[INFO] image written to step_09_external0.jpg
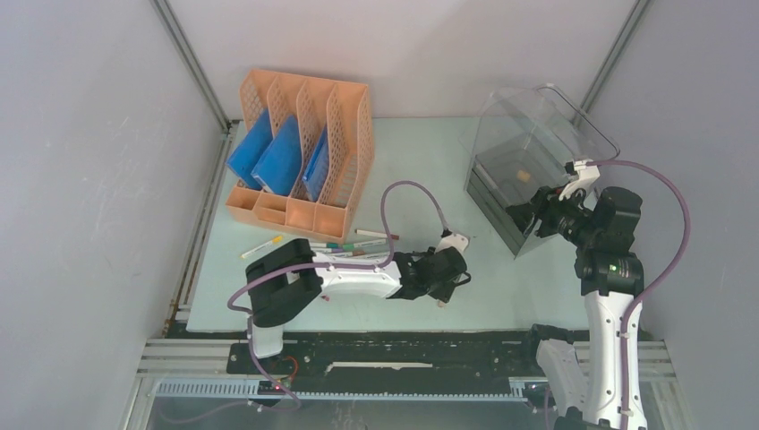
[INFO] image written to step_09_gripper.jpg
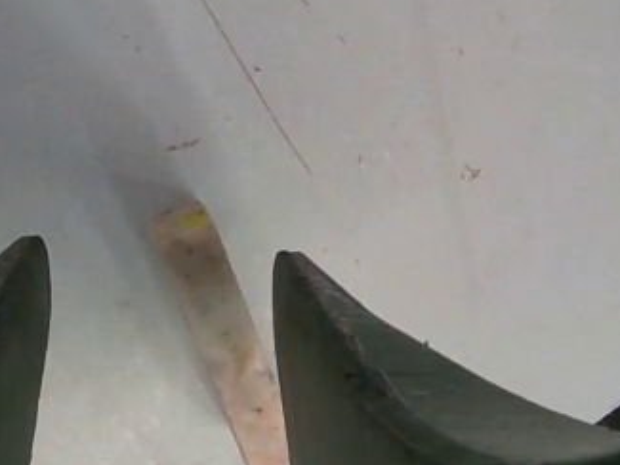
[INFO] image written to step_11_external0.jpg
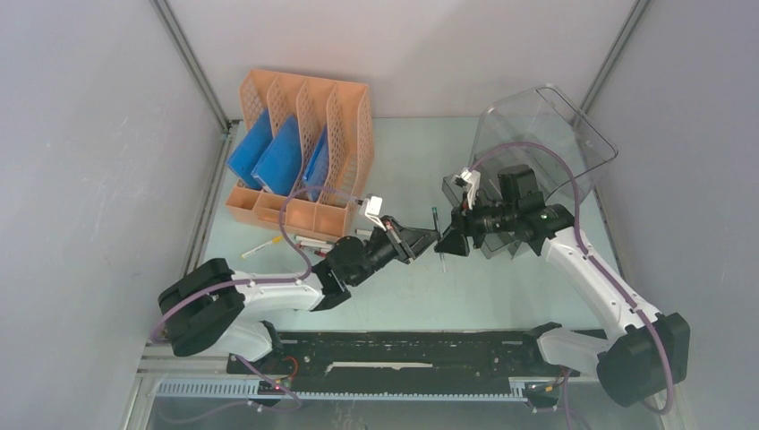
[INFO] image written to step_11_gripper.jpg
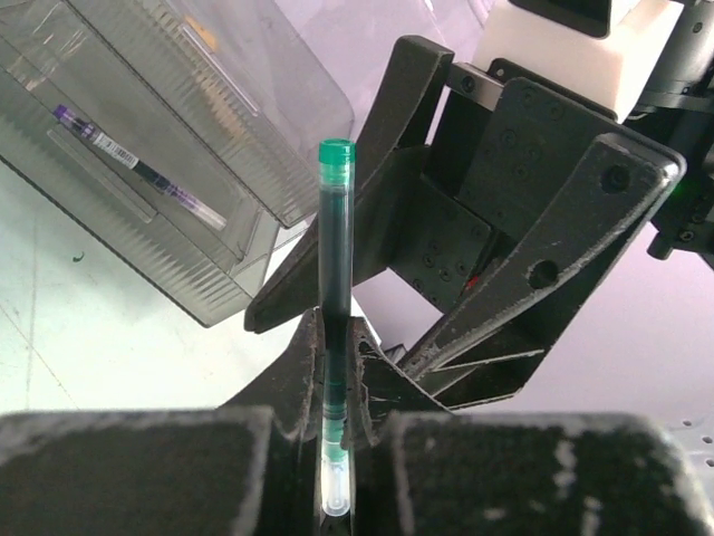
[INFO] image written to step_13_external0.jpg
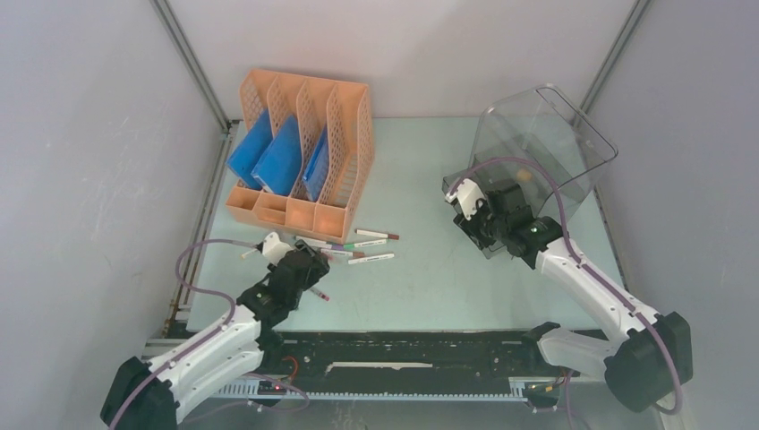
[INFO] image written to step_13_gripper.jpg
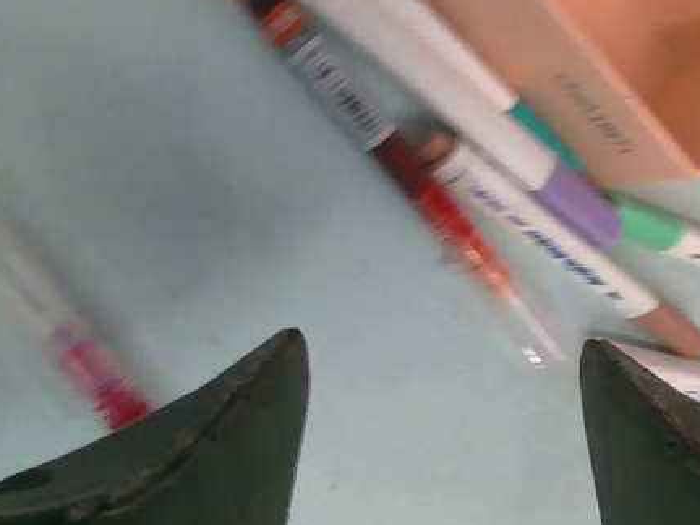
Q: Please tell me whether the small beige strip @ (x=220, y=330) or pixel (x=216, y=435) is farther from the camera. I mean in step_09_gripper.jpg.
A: Pixel (x=216, y=435).
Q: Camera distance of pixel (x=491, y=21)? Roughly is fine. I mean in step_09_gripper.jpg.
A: 7in.
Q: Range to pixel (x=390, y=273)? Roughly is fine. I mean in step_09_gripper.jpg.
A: 7in.
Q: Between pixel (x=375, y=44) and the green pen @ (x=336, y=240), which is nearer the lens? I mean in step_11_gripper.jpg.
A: The green pen @ (x=336, y=240).
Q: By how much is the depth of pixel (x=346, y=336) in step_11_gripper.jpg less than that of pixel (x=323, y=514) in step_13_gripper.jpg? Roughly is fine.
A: 2in.
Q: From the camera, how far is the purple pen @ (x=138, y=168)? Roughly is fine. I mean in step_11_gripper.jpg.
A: 14in.
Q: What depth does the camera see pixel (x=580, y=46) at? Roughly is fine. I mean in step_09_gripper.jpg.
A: 7in.
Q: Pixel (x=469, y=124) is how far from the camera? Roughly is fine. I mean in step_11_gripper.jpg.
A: 7in.
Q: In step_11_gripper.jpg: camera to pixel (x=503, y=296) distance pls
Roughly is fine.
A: 6in.
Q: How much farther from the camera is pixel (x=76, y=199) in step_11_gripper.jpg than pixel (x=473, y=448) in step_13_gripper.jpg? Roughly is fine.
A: 3in.
